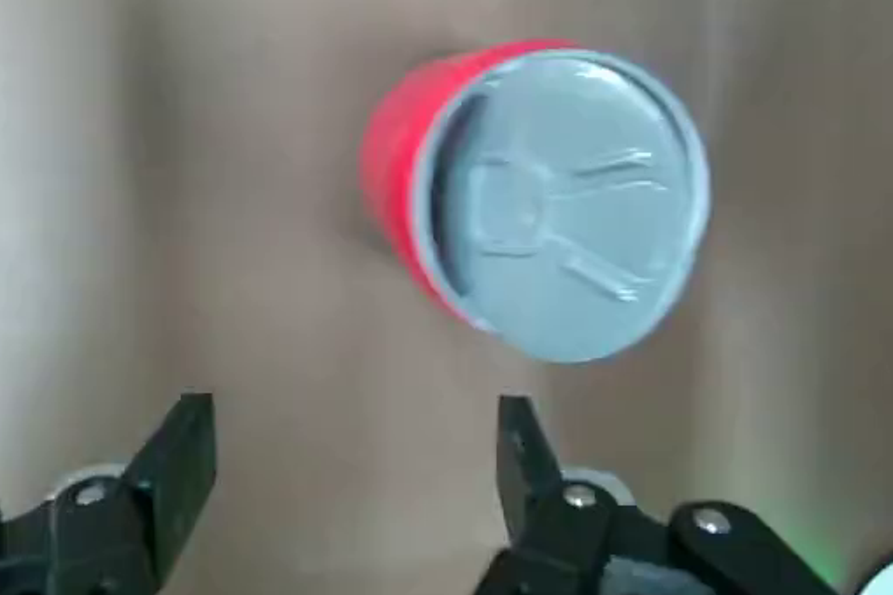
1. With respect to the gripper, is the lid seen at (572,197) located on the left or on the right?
right
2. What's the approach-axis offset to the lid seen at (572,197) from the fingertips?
~0.226 m
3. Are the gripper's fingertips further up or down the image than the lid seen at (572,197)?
down
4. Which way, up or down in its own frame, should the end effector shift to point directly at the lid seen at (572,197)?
up
